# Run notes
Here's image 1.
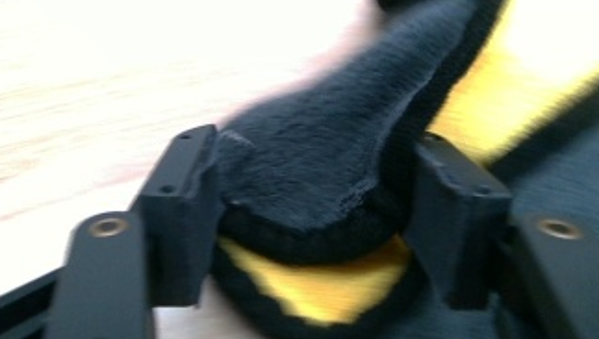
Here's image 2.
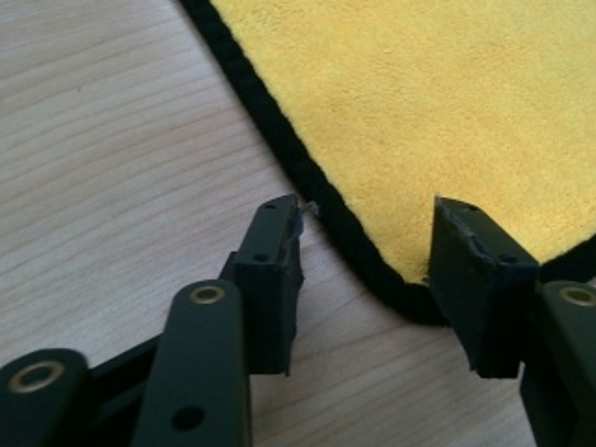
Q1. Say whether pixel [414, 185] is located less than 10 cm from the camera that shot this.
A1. no

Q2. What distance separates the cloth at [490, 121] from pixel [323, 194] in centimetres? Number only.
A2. 6.6

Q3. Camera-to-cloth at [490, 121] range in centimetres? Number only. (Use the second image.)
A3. 13.5

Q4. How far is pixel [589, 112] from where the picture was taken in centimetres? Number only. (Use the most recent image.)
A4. 13.7

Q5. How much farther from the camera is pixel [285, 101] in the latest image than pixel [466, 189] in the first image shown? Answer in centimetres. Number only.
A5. 6.2

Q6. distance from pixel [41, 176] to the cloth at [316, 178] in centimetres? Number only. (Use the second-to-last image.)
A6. 8.7

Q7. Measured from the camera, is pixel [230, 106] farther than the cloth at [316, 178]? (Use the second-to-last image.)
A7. yes

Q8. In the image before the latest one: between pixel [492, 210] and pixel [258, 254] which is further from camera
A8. pixel [258, 254]

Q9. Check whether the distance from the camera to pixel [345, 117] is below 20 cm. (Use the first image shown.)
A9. yes

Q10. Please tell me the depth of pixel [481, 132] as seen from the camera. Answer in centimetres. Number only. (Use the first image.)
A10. 11.9

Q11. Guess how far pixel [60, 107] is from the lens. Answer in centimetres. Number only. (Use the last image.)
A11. 13.5

